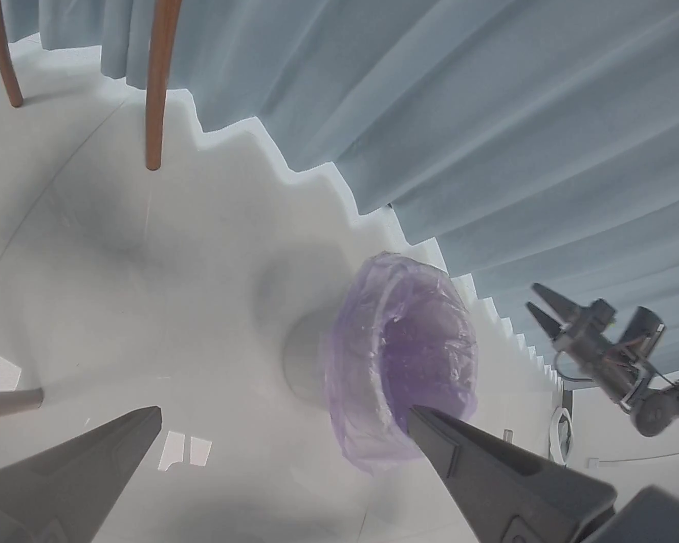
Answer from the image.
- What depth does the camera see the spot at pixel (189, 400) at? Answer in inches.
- 12.6 inches
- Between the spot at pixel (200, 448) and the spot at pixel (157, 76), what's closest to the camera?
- the spot at pixel (157, 76)
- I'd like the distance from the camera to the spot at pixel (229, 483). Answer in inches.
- 12.3 inches
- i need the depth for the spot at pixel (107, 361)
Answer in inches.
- 10.4 inches
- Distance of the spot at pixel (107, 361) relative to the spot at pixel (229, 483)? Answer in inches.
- 10.5 inches
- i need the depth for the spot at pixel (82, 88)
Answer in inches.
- 12.1 inches
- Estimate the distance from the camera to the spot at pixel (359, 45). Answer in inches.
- 13.6 inches
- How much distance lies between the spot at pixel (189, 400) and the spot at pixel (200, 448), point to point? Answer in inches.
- 3.0 inches
